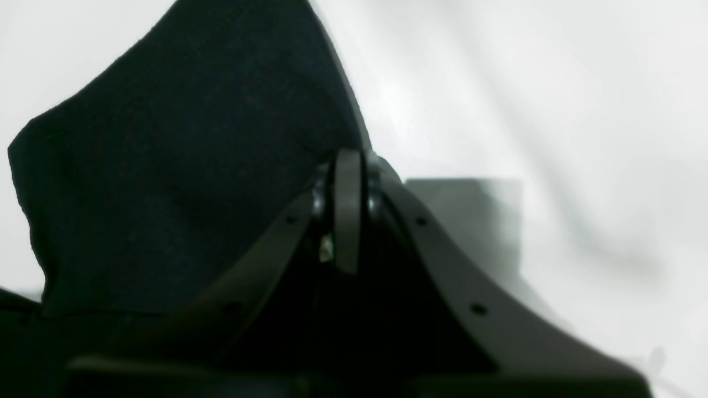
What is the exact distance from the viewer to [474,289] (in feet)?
0.20

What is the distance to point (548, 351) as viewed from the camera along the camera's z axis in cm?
4.9

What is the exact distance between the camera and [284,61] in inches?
6.01

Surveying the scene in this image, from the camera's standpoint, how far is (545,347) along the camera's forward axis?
5.0 cm

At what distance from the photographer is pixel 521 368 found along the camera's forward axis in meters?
0.05

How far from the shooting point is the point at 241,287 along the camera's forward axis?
6.4 centimetres

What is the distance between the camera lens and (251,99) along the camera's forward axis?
0.16 metres
